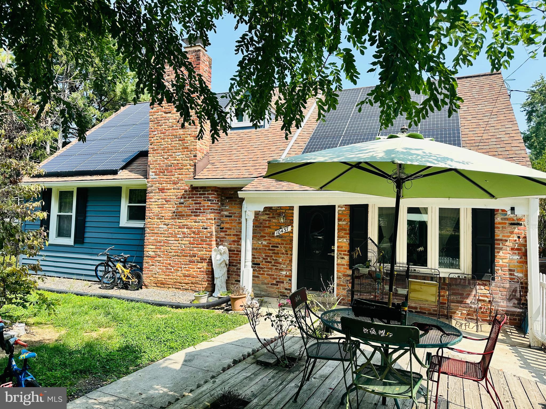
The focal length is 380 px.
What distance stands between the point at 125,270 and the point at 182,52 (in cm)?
704

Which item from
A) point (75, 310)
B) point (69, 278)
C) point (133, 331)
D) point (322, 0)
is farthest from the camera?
point (69, 278)

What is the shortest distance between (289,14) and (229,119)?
9.18 m

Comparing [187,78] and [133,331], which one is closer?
[187,78]

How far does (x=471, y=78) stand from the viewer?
10438 mm

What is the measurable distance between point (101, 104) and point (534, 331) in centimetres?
2800

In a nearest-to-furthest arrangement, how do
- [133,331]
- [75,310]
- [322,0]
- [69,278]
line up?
1. [322,0]
2. [133,331]
3. [75,310]
4. [69,278]

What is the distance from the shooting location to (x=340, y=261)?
8625 mm

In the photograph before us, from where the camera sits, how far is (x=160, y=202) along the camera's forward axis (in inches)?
390

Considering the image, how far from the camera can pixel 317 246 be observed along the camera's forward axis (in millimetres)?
9156

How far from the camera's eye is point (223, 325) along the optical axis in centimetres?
683

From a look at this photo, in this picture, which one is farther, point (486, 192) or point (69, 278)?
point (69, 278)

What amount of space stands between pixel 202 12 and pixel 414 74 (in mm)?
2885

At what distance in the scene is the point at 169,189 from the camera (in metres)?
9.83

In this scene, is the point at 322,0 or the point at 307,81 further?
the point at 307,81

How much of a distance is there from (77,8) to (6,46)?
818 mm

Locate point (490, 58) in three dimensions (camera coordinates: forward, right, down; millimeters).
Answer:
(3533, 2047, -1375)

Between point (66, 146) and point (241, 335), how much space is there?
10.9m

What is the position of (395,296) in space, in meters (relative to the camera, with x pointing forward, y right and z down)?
(7.69, 2.51, 1.88)

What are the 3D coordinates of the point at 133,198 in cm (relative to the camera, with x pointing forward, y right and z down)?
(1086, -403, -18)

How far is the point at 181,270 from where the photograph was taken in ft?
31.1

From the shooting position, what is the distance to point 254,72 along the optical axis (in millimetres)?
4449

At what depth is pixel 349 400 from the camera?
3.50 meters
